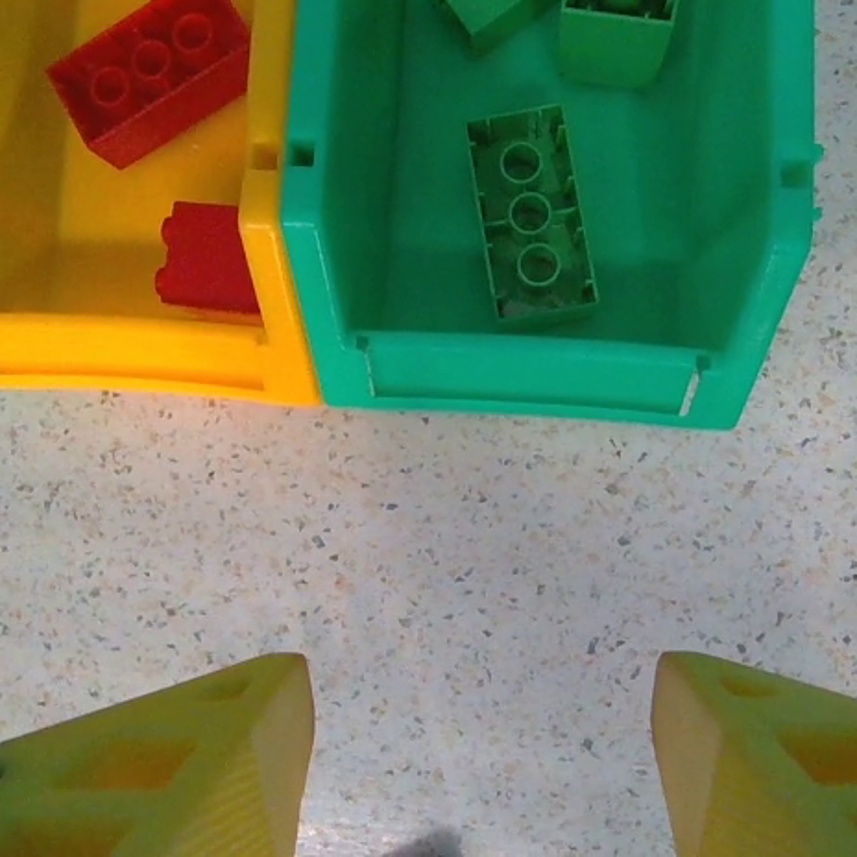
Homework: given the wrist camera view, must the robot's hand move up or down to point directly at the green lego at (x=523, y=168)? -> Up
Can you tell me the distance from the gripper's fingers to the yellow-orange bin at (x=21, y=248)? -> 230 mm
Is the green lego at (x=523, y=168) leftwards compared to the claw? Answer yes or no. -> No
